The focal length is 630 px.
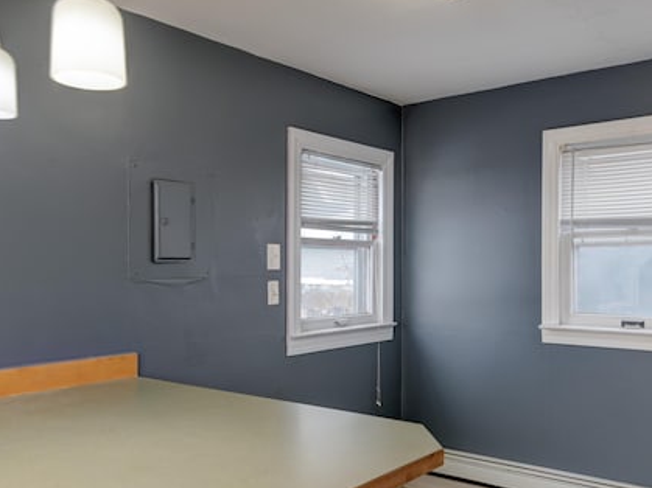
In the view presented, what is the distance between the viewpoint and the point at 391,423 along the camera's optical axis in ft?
5.23

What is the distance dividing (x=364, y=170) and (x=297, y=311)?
1041 mm

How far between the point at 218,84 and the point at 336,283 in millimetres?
1312

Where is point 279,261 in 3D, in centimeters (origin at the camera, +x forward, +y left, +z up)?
(320, 23, -9)

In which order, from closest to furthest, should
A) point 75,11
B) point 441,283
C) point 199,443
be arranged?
1. point 75,11
2. point 199,443
3. point 441,283

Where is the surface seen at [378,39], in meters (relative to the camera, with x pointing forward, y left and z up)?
(2.91, -0.25, 0.93)

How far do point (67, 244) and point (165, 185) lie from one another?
480mm

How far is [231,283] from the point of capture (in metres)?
2.96

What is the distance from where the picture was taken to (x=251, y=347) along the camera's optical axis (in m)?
3.05

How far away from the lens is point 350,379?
364 centimetres

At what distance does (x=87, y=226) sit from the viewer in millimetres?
2433

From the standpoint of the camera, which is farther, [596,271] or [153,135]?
[596,271]

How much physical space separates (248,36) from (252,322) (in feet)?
4.33

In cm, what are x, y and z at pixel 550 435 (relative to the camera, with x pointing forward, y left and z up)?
(336, -124, -106)

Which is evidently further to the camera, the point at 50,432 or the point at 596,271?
the point at 596,271

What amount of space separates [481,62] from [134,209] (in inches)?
72.8

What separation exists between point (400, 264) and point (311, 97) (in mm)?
1241

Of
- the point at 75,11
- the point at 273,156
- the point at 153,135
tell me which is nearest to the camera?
the point at 75,11

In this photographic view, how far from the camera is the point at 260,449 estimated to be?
141 cm

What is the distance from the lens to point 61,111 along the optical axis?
2384mm

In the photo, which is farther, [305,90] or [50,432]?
[305,90]

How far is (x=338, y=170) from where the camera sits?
3.66 meters

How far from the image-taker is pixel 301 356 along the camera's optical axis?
3316mm
